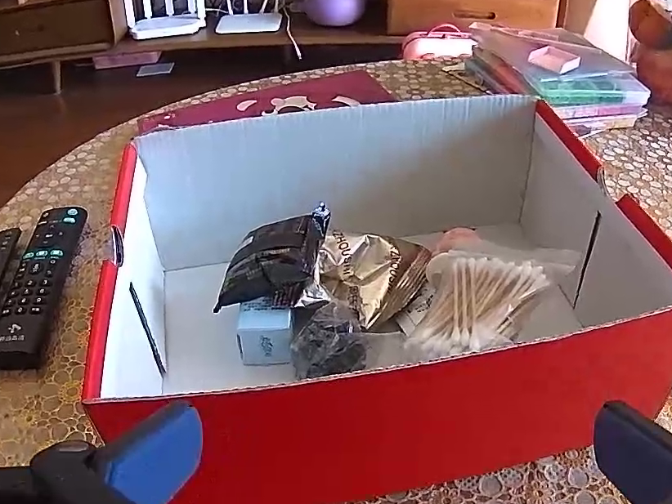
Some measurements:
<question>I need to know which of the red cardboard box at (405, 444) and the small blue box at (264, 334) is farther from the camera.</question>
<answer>small blue box</answer>
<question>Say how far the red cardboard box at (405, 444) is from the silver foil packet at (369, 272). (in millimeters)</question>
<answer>138</answer>
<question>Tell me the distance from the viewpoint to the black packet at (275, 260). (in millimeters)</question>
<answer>332</answer>
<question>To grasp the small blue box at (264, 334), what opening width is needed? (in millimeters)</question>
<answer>33</answer>
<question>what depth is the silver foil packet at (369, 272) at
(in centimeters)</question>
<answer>38</answer>
